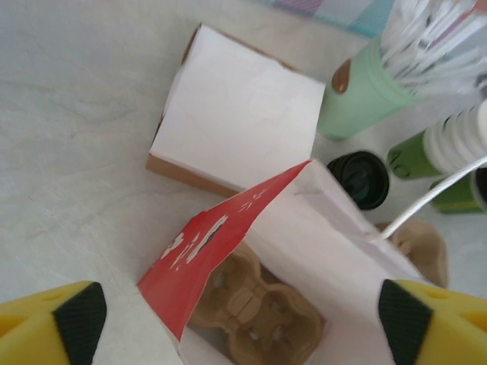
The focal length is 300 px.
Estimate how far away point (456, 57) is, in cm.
38.1
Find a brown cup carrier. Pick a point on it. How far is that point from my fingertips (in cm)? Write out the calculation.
Where the fingertips would meet: at (241, 296), depth ≈ 9.3 cm
Brown cup carrier: at (256, 308), depth ≈ 34.9 cm
Ahead = object depth − fingertip depth = 34.9 − 9.3 = 25.6 cm
Right of the fingertips ≈ 1.9 cm
Down from the fingertips ≈ 11.1 cm
Total distance = √(ahead² + right² + down²) = √(25.6² + 1.9² + 11.1²) = 28.0 cm
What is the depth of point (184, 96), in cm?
36.6
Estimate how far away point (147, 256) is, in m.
0.36
